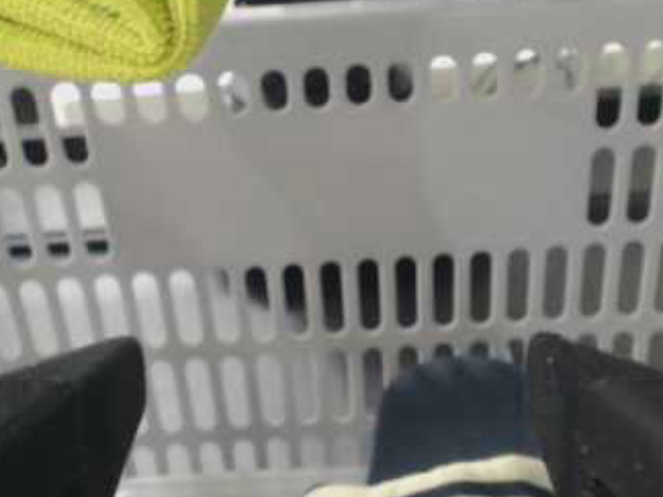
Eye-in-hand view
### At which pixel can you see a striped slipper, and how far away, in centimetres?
x=451, y=485, 38.5 cm

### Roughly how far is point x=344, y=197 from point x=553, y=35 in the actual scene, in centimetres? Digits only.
9.8

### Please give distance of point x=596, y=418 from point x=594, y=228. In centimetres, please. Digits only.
39.3

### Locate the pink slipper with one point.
not in this picture

